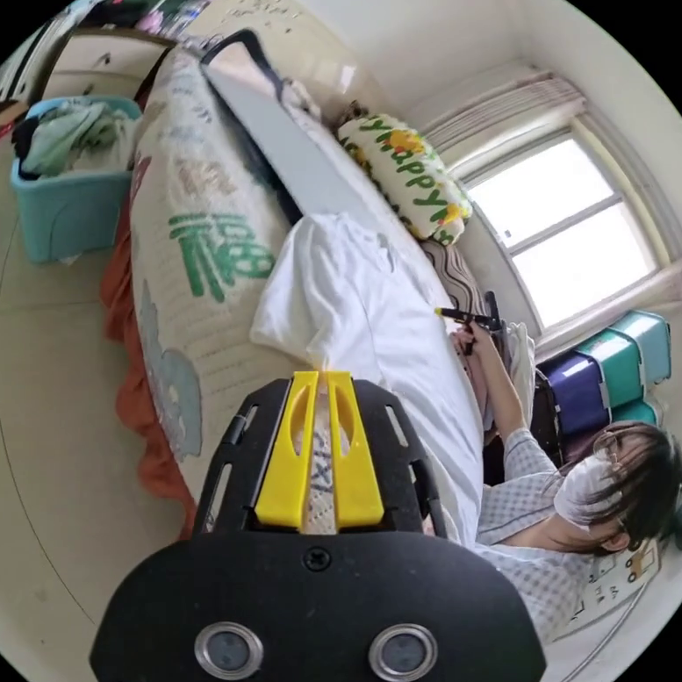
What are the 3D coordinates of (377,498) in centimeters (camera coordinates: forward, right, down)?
(6.0, 1.1, 4.4)

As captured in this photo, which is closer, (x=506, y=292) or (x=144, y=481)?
(x=144, y=481)

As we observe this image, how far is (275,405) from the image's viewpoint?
93 mm

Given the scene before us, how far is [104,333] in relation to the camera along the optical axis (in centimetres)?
43.5

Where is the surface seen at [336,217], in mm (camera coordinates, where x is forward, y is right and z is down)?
(420, -5, -224)

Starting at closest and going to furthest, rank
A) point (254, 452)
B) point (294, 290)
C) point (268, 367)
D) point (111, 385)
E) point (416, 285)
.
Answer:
point (254, 452), point (268, 367), point (294, 290), point (111, 385), point (416, 285)

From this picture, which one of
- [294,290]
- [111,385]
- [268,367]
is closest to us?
[268,367]

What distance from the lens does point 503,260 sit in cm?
180.5

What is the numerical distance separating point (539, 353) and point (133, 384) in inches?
86.41

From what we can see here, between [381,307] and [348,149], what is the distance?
1748 mm

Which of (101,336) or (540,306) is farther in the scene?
(540,306)

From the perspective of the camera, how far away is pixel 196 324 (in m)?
0.181

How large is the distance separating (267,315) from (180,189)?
0.204 metres

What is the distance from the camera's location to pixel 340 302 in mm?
263

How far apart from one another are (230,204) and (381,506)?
326mm

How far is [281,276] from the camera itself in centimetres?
23.8

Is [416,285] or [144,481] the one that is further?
[416,285]

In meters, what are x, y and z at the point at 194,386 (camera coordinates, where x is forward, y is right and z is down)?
(0.170, -0.115, 0.034)

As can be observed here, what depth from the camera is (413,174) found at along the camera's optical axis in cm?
142.2

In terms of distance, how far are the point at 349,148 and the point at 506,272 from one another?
156.2 cm

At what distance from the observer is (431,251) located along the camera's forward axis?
171.2cm

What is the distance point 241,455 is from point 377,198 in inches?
55.71

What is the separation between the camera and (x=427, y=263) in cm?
149.2
